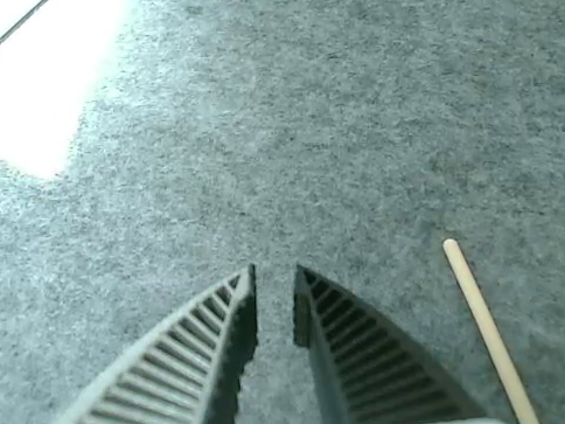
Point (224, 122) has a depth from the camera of 25.0 centimeters.
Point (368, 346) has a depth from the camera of 10.5 centimeters.
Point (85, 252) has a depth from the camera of 21.7 centimeters.
